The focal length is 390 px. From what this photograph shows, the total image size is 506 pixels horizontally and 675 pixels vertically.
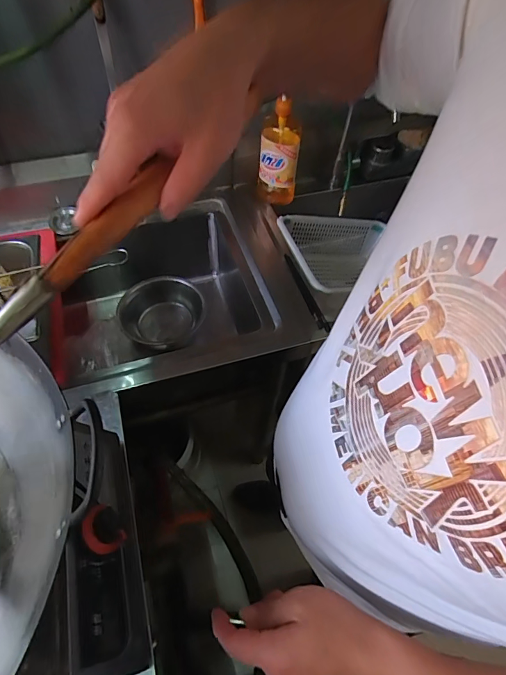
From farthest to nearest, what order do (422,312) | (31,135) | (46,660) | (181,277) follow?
(181,277) > (31,135) > (46,660) > (422,312)

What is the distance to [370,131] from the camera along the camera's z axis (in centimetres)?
107.6

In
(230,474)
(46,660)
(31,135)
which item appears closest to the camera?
(46,660)

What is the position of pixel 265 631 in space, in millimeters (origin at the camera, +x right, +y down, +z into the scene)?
(10, 245, 319)

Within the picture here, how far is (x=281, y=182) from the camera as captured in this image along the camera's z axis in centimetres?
103.3

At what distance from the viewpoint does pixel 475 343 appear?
20.6 centimetres

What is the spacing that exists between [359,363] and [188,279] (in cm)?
91.5

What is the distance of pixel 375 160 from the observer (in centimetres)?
113.5

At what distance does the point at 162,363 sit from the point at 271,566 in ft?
2.831

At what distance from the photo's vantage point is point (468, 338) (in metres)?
0.209

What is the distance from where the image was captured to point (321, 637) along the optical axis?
1.002 ft

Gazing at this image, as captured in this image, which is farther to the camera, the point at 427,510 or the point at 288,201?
the point at 288,201

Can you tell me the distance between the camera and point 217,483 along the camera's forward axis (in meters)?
1.427

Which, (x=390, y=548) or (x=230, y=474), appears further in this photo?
(x=230, y=474)

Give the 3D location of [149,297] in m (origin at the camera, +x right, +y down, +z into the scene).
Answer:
(-0.288, -0.112, 1.079)

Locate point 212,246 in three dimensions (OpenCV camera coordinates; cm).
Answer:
(-12.1, -26.9, 115.7)

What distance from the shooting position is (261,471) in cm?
146.5

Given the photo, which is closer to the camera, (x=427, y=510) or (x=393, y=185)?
(x=427, y=510)

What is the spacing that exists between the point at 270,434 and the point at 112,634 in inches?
42.13

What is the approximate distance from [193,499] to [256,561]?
491mm

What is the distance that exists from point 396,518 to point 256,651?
0.540 ft

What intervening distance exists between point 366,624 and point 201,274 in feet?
3.281

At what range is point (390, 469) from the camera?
0.864ft
